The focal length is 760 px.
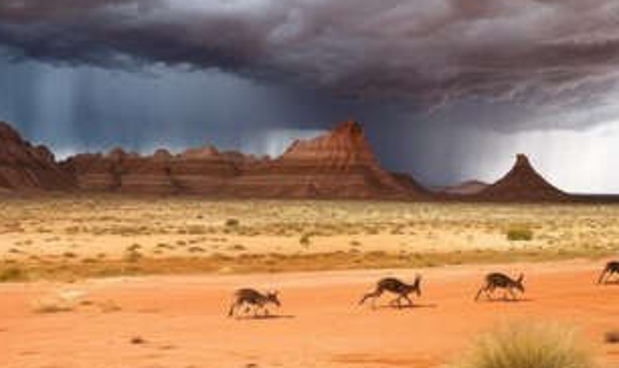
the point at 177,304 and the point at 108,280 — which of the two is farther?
the point at 108,280

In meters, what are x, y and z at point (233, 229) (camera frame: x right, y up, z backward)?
(-6.36, -3.94, -66.33)

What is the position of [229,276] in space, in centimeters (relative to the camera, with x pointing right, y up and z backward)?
(-314, -371, -3109)

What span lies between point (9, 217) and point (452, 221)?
45716 mm

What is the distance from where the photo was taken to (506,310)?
1574cm

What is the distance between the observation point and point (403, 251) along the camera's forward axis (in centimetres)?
4473

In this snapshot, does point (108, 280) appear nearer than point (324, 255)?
Yes

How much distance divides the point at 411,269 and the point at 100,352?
21.2 m

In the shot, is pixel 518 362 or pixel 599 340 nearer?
pixel 518 362

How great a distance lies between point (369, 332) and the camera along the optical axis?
14490mm

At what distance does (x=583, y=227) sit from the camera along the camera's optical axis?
65.8 meters

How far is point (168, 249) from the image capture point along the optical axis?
45413mm

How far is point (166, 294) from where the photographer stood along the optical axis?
78.9 feet

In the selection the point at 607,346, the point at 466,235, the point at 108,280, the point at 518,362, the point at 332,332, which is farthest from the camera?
the point at 466,235

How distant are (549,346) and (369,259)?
33050mm

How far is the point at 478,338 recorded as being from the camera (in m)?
6.60

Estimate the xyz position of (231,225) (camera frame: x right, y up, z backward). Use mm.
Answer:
(-7018, -3860, -71319)

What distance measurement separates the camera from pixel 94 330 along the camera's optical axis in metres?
16.1

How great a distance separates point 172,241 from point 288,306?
32755mm

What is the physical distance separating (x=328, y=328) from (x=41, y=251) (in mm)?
32361

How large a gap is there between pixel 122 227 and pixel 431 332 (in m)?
55.6

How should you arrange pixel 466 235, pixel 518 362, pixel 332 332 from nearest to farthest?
pixel 518 362, pixel 332 332, pixel 466 235

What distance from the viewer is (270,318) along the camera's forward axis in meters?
17.5
